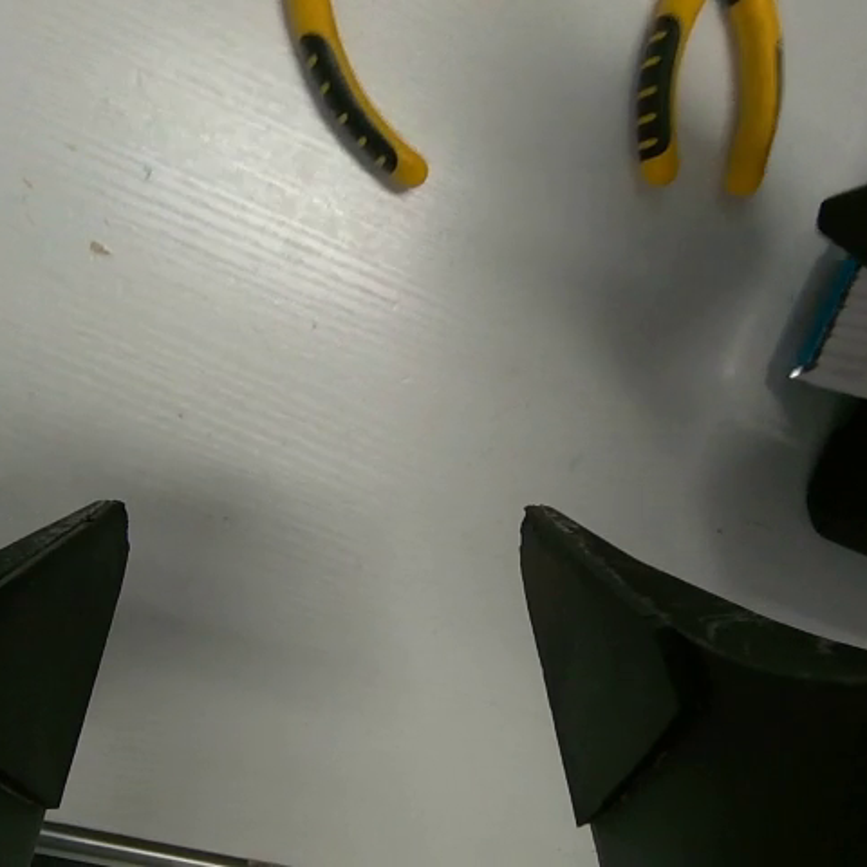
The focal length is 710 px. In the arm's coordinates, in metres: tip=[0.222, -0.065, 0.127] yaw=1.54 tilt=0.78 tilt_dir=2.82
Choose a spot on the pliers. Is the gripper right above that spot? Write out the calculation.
Pliers: pixel (667, 49)
Going straight down, the gripper lands at: (245, 442)
Gap right in the picture ≈ 0.152 m
Gap up in the picture ≈ 0.143 m
Picture right, in the arm's axes = (cos(yaw), sin(yaw)) = (cos(1.54), sin(1.54)) = (0.031, 1.000)
Picture up, in the arm's axes = (-sin(yaw), cos(yaw)) = (-1.000, 0.031)
Move = gap right · picture right + gap up · picture up = 0.152 · (0.031, 1.000) + 0.143 · (-1.000, 0.031) = (-0.138, 0.156) m
New position = tip + move = (0.222, -0.065) + (-0.138, 0.156) = (0.084, 0.091) m
Length of the move = √((-0.138)² + 0.156²) = 0.208 m
Lined up (within 0.02 m)? 0.208 ≥ 0.02, so no
